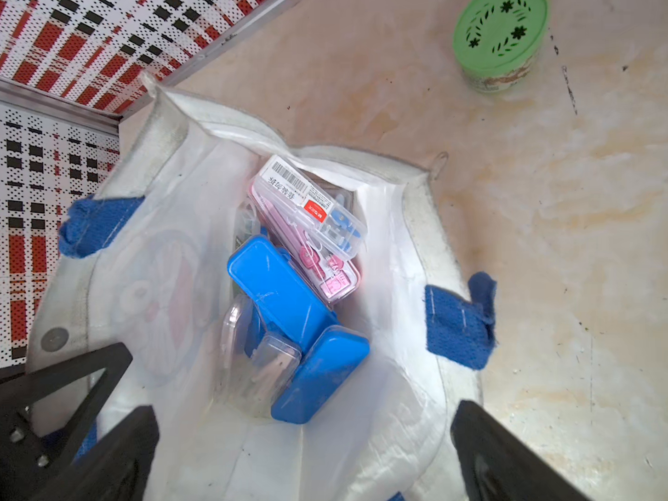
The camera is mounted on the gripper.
Between the blue-strapped white canvas bag at (169, 137) and the spot at (419, 281), what's the distance? I need it in cm. Tell me briefly.
I'd say 17.7 centimetres.
What's the straight distance from the spot at (375, 131) over to the spot at (339, 274)? I need it in cm. Tell me briefly.
Looks like 18.0 centimetres.
What's the distance to the spot at (188, 124) from the camera position? I need it in cm. Tell me briefly.
Close to 18.8 centimetres.
Tell me if the blue-strapped white canvas bag at (169, 137) is nearer to the camera than 10 centimetres. True or false?
False
Which has the lower depth value, the spot at (85, 284) or the spot at (339, 274)? Tell me briefly.
Going with the spot at (85, 284).
